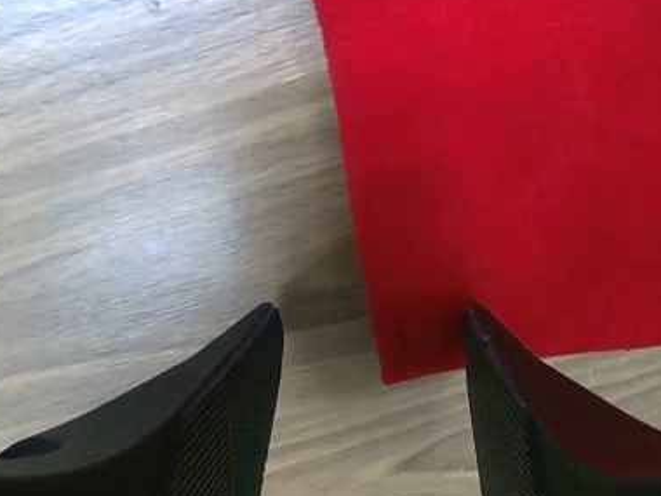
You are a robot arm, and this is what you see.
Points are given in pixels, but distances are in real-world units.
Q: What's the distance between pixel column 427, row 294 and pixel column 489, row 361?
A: 4 cm
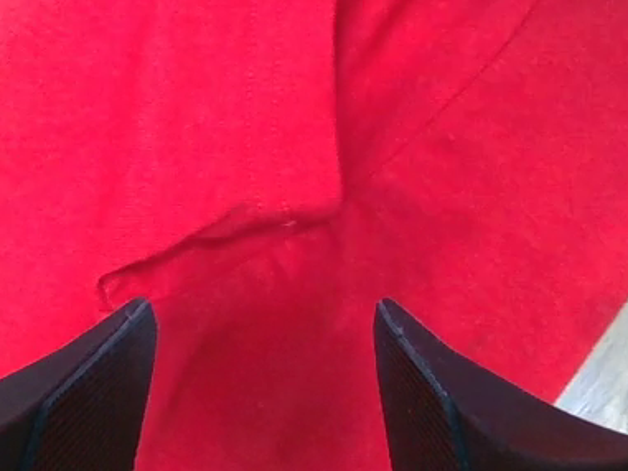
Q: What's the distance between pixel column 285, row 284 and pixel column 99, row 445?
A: 8 cm
